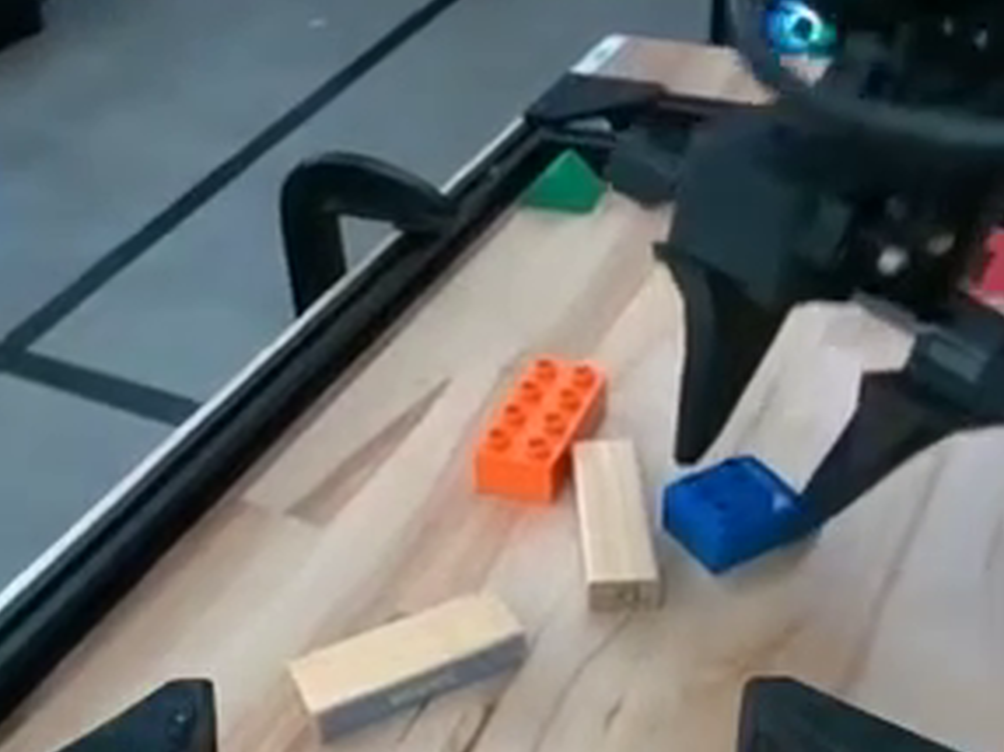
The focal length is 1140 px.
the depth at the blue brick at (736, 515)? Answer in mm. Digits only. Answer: 394
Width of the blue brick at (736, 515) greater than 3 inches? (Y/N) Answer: N
